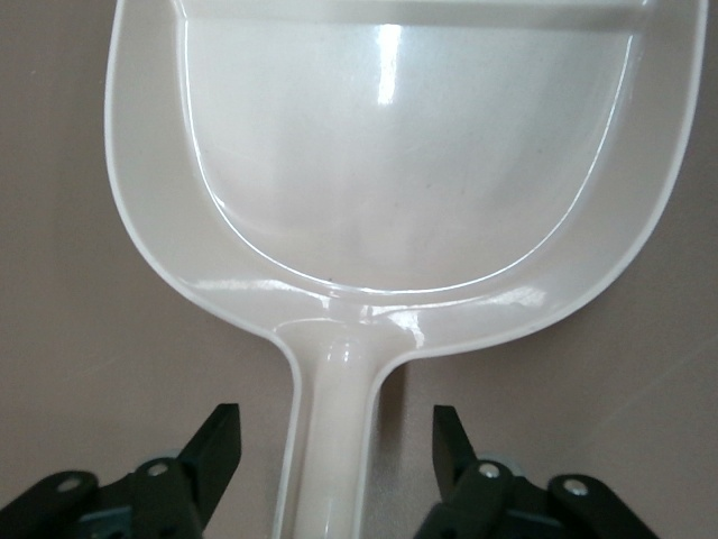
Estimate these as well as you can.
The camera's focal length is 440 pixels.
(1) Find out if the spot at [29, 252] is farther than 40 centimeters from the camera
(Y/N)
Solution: N
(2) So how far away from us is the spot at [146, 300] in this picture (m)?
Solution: 0.230 meters
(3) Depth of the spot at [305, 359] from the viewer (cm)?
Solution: 17.3 centimeters
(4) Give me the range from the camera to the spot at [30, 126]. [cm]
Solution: 23.2 centimeters
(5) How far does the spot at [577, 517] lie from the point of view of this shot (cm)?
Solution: 9.2 centimeters
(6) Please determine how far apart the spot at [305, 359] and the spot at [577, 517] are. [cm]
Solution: 10.7 centimeters
